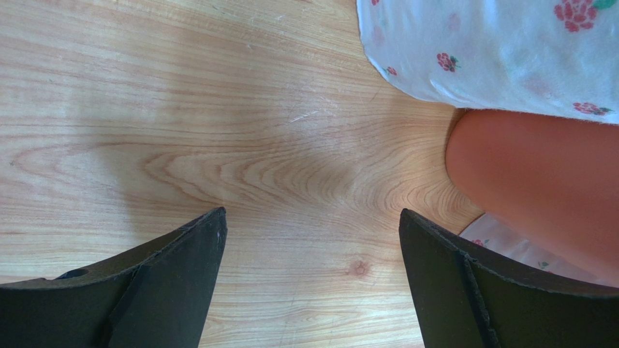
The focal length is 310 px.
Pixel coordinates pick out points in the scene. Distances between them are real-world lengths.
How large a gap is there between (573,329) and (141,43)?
0.152 m

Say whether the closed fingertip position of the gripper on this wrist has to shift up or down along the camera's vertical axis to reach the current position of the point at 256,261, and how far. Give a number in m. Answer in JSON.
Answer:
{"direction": "down", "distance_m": 0.026}

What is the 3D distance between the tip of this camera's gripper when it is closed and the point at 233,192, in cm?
4.0

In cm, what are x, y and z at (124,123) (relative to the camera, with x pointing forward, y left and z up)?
(12.7, 7.7, 2.2)

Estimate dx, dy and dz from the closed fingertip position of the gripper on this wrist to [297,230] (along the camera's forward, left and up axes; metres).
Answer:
(0.023, 0.008, -0.010)

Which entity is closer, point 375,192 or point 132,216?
point 132,216

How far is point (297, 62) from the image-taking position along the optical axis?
0.145 m

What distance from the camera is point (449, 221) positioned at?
0.214 metres

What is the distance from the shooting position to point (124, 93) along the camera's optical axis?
12.4cm

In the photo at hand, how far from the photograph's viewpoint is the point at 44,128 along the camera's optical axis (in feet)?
0.385

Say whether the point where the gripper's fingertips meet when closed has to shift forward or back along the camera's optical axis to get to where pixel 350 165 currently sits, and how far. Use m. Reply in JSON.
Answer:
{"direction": "forward", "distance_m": 0.023}

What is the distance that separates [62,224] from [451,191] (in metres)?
0.210

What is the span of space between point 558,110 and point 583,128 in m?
0.034

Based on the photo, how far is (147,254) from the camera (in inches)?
3.42

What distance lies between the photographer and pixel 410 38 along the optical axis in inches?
4.84

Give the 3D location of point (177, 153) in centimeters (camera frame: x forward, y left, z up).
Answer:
(13.8, 6.0, 1.0)

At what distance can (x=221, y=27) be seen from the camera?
0.425 ft

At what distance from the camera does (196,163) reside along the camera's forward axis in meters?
0.142

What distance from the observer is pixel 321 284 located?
0.620ft

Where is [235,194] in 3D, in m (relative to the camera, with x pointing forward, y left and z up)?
(0.153, 0.038, -0.008)

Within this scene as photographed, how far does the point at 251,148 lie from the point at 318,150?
0.035m

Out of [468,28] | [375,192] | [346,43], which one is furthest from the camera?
[375,192]

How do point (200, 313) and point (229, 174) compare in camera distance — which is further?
point (229, 174)

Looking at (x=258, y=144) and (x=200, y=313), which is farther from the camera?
(x=258, y=144)

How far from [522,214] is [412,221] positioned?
59mm

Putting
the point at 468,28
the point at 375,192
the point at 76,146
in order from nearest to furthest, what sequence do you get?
the point at 468,28
the point at 76,146
the point at 375,192

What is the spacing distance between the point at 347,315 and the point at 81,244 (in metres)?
0.155
